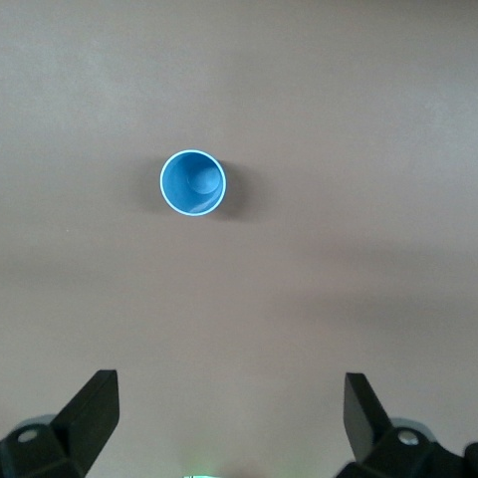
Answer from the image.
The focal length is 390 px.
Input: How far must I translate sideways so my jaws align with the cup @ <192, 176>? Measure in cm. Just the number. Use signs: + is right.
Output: -8.4
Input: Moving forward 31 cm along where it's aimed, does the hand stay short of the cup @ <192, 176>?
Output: yes
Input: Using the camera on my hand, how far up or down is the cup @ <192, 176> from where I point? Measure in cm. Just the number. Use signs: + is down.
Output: -10.5
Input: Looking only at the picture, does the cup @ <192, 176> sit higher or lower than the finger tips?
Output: higher
